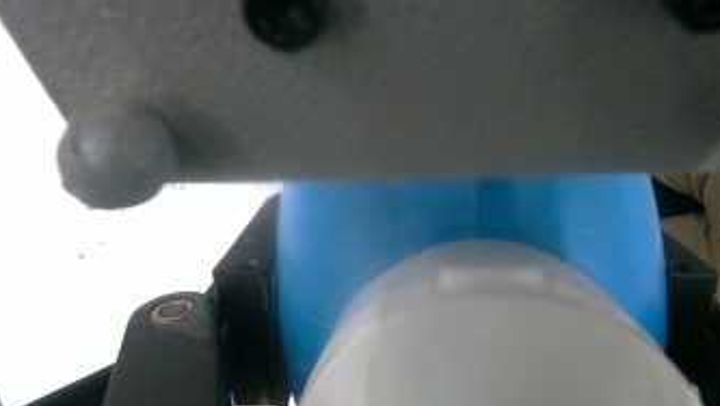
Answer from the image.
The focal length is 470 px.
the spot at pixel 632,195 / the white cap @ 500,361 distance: 4 cm
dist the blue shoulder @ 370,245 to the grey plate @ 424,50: 4 cm
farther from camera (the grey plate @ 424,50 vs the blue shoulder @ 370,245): the blue shoulder
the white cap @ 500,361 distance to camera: 6 cm
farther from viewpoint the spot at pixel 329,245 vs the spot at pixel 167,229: the spot at pixel 167,229
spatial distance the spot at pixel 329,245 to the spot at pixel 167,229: 25 cm
